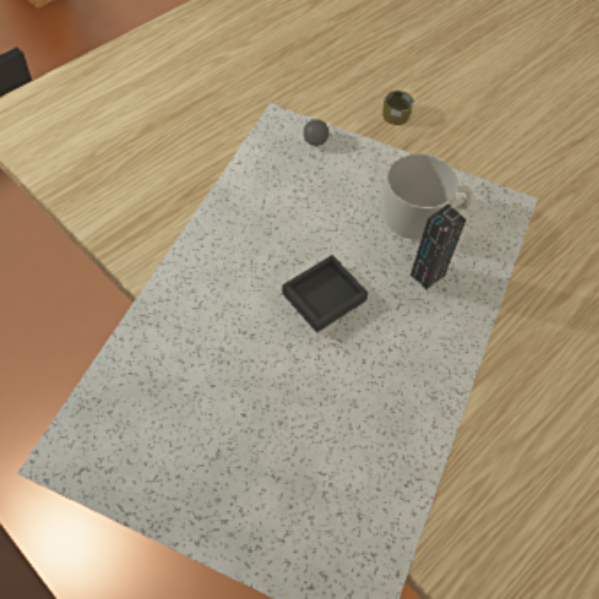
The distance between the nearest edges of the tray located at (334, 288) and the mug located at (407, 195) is 9.9 cm.
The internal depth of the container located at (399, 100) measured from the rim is 2.8 cm.
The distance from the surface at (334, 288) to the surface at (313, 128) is 26.4 cm.
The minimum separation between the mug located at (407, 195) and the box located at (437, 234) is 3.1 cm.
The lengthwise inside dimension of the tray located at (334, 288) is 7.1 cm.
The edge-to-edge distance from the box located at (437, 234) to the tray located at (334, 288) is 7.4 cm.
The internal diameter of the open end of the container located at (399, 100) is 4.1 cm.
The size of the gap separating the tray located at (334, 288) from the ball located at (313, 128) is 20.4 cm.
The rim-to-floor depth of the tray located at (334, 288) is 1.4 cm.
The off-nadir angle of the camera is 33°.
